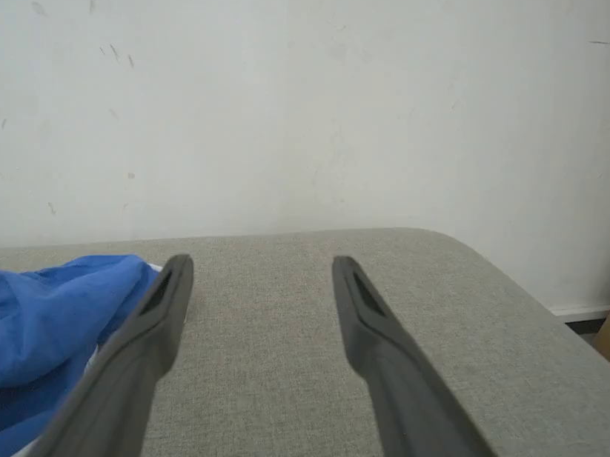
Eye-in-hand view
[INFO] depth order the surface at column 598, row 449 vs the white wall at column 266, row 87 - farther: white wall at column 266, row 87
